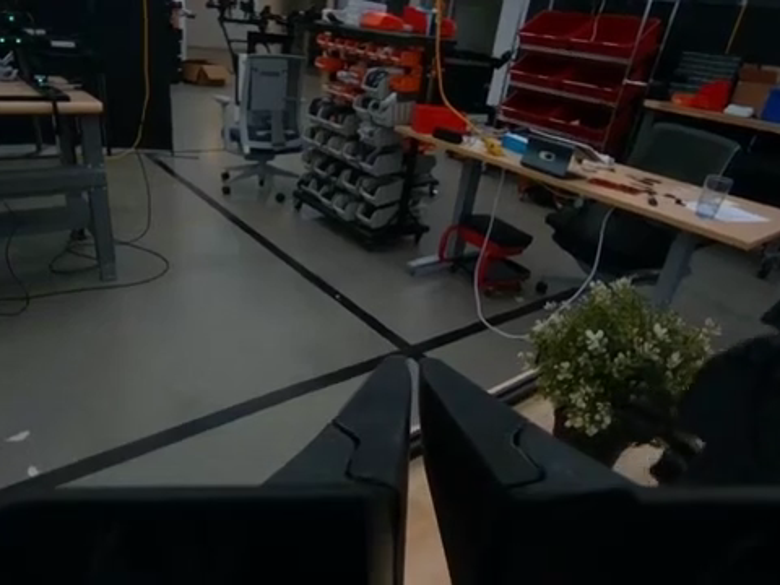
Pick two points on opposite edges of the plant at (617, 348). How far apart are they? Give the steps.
Physical span: about 15.0 cm
Edges: (578, 430), (643, 297)
Span in pixels = sqrt((643 - 578)^2 + (430 - 297)^2) = 148 px
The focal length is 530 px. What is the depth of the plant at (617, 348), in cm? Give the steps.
Depth = focal length * physical span / span in pixels = 530 * 15.0 / 148 = 53.7 cm
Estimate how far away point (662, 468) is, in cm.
40.7
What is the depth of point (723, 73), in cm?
415.6
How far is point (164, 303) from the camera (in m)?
2.678
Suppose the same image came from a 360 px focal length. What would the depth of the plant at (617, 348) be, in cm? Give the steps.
Depth = focal length * physical span / span in pixels = 360 * 15.0 / 148 = 36.5 cm
